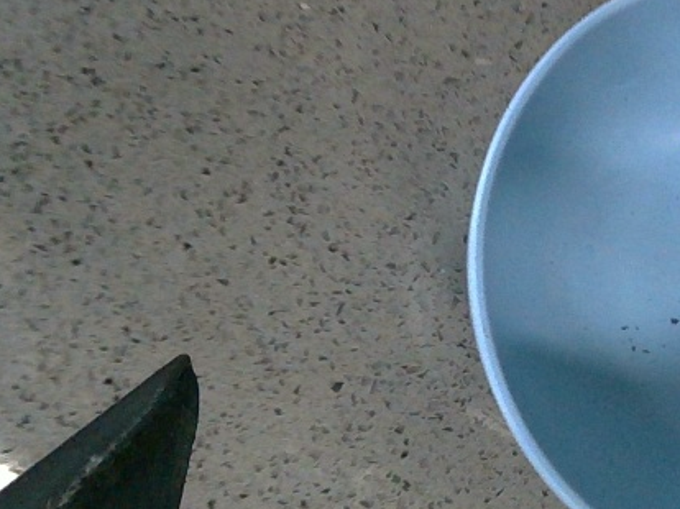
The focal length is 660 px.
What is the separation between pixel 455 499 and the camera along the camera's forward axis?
0.588ft

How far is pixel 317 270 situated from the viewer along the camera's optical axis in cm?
18.3

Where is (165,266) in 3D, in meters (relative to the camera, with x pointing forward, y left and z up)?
(0.182, 0.047, -0.003)

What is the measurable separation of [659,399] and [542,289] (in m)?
0.046

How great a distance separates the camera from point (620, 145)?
0.590 ft

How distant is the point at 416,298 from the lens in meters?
0.183

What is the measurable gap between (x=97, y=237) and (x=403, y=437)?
9.9 centimetres

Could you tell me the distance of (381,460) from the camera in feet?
0.588

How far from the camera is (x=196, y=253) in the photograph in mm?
183

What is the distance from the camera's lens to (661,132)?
0.591 ft

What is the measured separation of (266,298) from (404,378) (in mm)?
44

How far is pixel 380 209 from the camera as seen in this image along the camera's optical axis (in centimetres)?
18.5

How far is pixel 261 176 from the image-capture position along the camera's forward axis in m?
0.185

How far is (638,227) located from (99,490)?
16.1 cm

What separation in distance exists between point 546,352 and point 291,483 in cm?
7.8

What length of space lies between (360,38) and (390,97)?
0.019m

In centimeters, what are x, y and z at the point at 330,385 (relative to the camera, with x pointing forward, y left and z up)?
(18.1, 0.2, -3.6)

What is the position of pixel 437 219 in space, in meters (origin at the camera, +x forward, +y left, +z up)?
(0.185, -0.028, 0.010)
